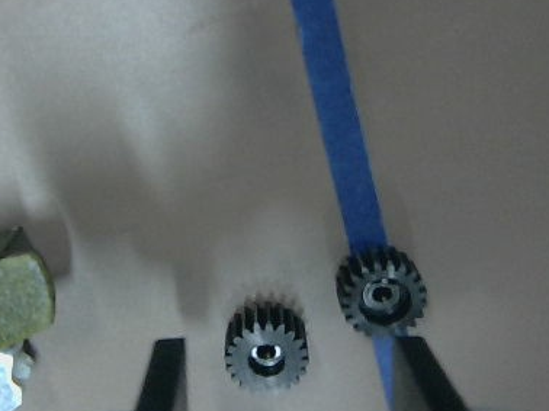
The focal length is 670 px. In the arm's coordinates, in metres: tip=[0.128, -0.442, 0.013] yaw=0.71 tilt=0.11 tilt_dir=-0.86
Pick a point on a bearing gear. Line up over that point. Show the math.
Bearing gear: at (266, 334)
Going straight down, the gripper lands at: (284, 343)
Gap right in the image ≈ -0.004 m
Gap up in the image ≈ 0.003 m
Image right, in the arm's axes = (cos(yaw), sin(yaw)) = (cos(0.71), sin(0.71)) = (0.758, 0.652)
Image up, in the arm's axes = (-sin(yaw), cos(yaw)) = (-0.652, 0.758)
Move = gap right × image right + gap up × image up = -0.004 × (0.758, 0.652) + 0.003 × (-0.652, 0.758) = (-0.005, 0.000) m
New position = tip + move = (0.128, -0.442) + (-0.005, 0.000) = (0.123, -0.442) m
Distance to move = √((-0.005)² + 0.000²) = 0.005 m
Already lined up (within 0.02 m)? 0.005 < 0.02, so yes
